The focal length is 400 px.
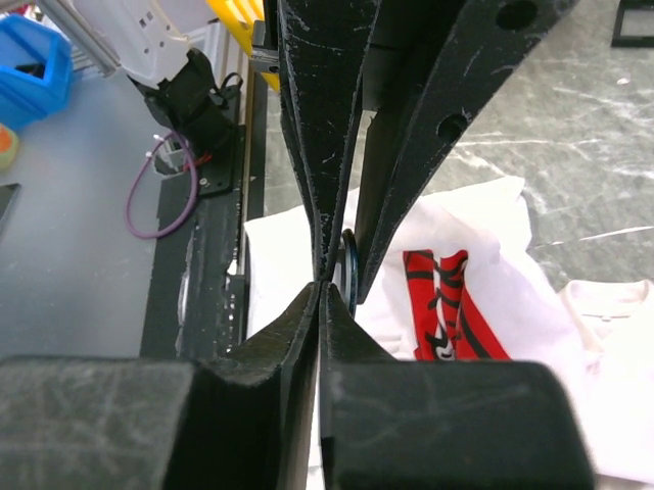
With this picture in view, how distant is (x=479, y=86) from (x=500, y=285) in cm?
18.1

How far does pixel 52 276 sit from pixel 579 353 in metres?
0.633

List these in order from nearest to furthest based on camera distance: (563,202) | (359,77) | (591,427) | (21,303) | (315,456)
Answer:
(315,456), (359,77), (591,427), (563,202), (21,303)

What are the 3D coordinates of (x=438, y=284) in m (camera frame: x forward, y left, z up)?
(0.286, -0.074, -0.029)

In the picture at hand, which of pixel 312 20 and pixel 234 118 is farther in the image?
pixel 234 118

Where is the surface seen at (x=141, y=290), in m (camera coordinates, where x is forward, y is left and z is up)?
(0.501, 0.242, -0.059)

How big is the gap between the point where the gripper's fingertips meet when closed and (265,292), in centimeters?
30.9

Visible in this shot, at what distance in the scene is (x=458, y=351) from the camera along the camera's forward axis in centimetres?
26.8

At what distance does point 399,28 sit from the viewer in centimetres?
10.7

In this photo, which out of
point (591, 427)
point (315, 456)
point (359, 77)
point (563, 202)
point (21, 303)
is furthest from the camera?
point (21, 303)

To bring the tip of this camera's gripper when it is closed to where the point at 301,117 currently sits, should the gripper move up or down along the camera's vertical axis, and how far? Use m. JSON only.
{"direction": "up", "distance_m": 0.052}

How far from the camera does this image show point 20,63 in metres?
0.776

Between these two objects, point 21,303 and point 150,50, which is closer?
point 150,50

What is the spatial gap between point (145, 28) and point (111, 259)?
300 millimetres

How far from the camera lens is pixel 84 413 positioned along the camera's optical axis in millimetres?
32

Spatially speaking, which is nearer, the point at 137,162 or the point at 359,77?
the point at 359,77

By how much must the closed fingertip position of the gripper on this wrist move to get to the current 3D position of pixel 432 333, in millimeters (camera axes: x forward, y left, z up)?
(174, -84, -54)

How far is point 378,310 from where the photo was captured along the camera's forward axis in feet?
1.321

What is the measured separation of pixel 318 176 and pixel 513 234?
0.924ft

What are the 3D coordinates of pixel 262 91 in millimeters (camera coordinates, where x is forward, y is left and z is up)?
(612, 111, 232)

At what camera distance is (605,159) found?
0.407 meters

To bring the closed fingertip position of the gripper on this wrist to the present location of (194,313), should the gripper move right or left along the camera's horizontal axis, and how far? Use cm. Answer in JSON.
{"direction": "left", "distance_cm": 15.6}

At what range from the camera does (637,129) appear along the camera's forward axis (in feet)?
1.354

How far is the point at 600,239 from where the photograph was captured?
375 mm

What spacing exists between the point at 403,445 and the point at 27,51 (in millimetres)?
1016

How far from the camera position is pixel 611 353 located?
31.6 cm

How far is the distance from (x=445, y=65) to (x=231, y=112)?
0.551 m
